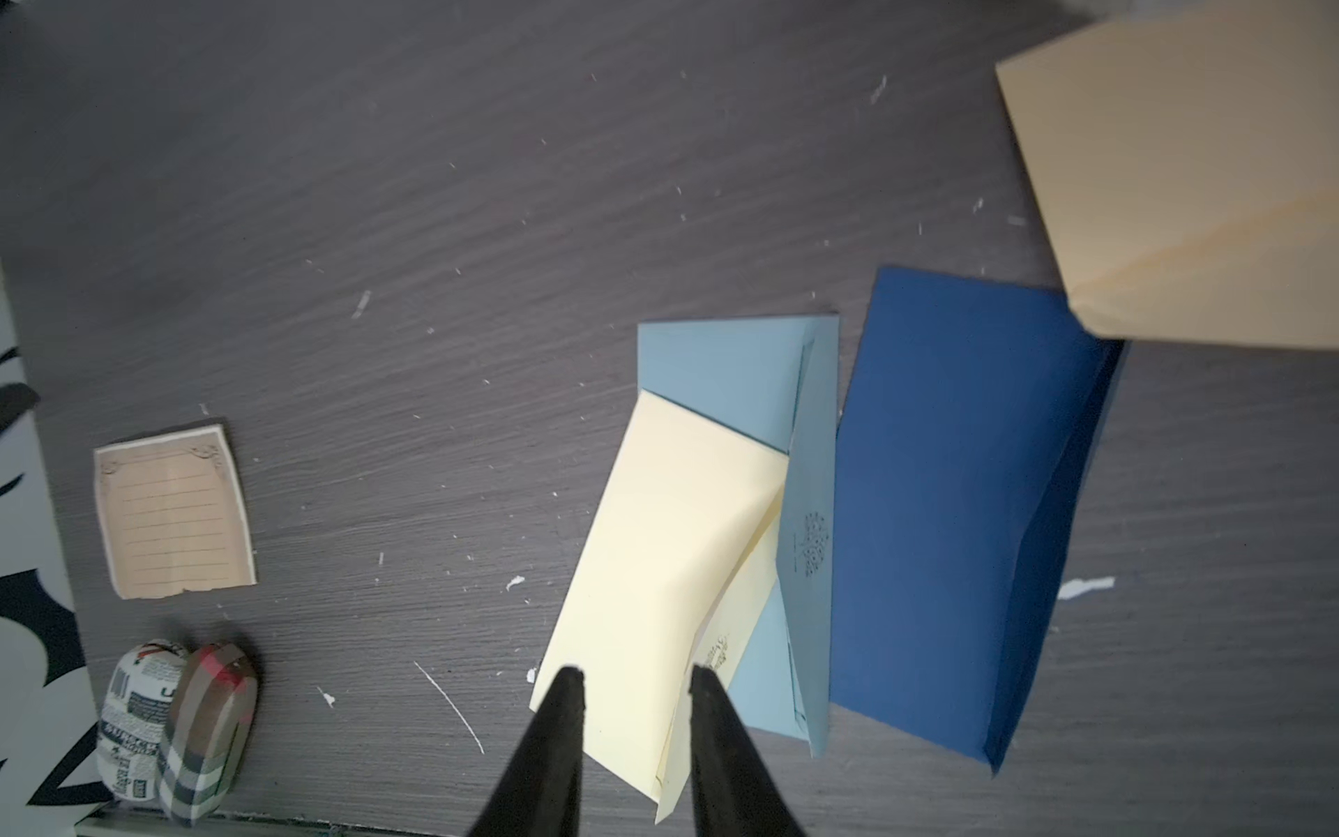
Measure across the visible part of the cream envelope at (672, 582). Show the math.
True span ≈ 21.8 cm
Opposite edges: (606, 767), (728, 429)
Span in the image = √((728 - 606)² + (767 - 429)²) = 359 px
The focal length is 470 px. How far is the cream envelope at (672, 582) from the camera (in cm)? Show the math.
Distance = focal length · true span / span in the image = 470 · 21.8 / 359 = 28.5 cm
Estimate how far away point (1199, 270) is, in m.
0.188
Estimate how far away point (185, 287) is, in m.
0.380
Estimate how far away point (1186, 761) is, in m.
0.212
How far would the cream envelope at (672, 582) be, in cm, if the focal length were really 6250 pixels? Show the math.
Distance = focal length · true span / span in the image = 6250 · 21.8 / 359 = 379.5 cm
